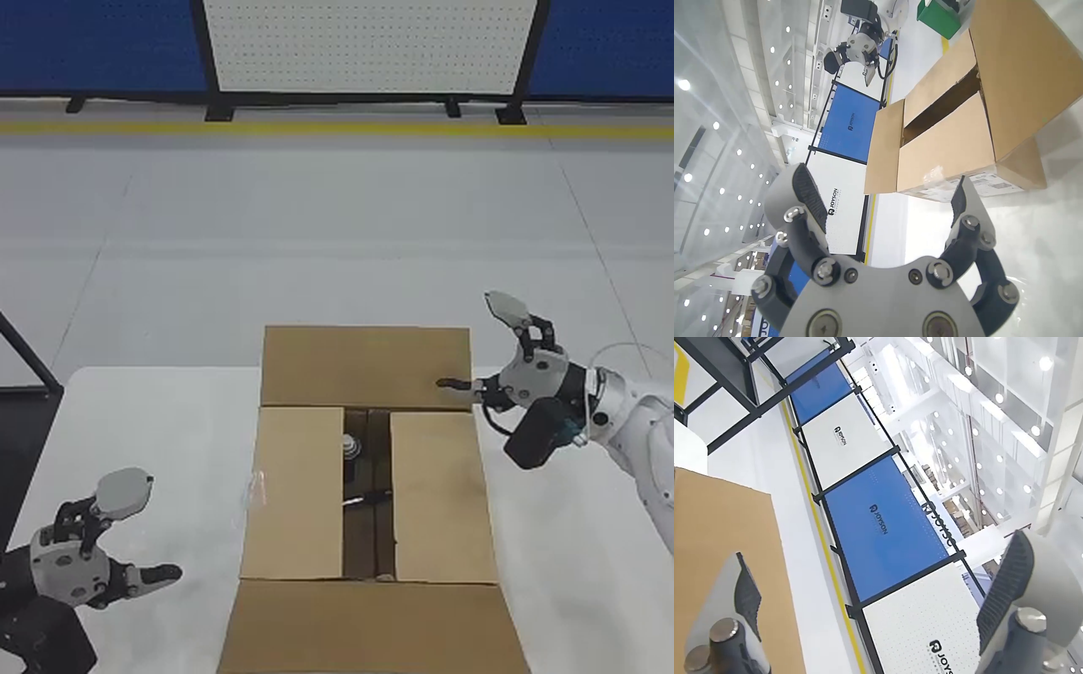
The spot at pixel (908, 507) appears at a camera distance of 2.73m.
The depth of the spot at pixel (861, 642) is 2.25m.
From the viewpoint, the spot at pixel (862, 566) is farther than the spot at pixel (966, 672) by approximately 0.74m.
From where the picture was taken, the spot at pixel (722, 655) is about 0.07m away.
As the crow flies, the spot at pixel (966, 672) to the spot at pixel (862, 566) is 1.26m.
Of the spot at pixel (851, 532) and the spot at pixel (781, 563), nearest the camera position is the spot at pixel (781, 563).
